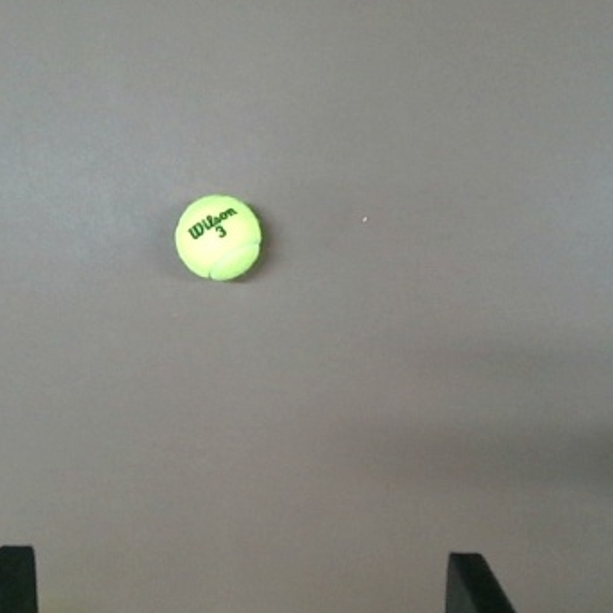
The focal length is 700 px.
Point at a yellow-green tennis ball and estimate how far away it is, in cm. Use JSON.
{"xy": [218, 229], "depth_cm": 54.3}
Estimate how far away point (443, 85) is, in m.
0.584
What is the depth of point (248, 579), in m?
0.634
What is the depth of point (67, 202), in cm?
60.8
